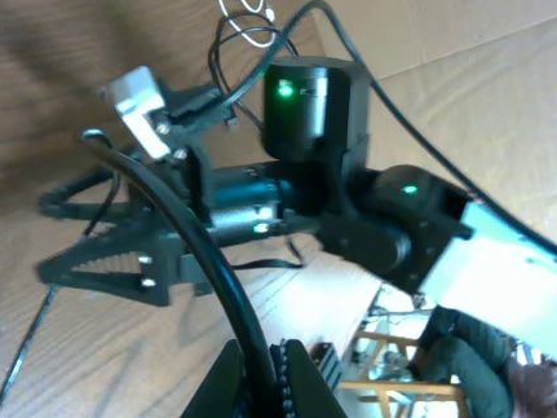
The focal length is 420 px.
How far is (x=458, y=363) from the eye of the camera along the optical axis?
174.3 centimetres

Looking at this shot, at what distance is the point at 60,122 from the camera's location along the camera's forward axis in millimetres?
356

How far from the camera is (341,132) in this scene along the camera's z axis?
26.3cm

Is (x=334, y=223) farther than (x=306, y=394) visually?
Yes

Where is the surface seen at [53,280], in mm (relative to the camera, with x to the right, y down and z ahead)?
(-131, 41, 238)

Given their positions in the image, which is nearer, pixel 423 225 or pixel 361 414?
pixel 423 225

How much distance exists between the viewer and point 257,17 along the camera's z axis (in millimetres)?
642

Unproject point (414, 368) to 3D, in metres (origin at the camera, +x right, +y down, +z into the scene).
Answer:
(0.617, 0.726, 1.920)

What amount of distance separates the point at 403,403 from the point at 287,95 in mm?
2112

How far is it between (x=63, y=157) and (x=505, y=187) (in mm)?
735

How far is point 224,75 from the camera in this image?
0.553m

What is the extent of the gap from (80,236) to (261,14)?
18.24 inches

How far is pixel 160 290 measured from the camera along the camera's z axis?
0.827 ft

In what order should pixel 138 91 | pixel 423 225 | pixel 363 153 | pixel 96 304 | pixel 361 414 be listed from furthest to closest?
pixel 361 414
pixel 96 304
pixel 363 153
pixel 423 225
pixel 138 91

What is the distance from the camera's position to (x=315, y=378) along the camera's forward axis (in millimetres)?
74

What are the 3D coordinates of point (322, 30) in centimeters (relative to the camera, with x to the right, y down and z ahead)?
(8.4, -34.5, 81.7)

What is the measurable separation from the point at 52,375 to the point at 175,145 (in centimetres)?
22.0

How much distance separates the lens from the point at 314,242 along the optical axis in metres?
0.682

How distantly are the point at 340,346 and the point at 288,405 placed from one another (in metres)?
0.665

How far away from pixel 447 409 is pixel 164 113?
208.2 cm

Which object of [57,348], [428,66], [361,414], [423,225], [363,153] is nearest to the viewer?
[423,225]

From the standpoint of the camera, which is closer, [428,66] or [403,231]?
[403,231]

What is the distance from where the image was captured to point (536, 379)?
1654 mm
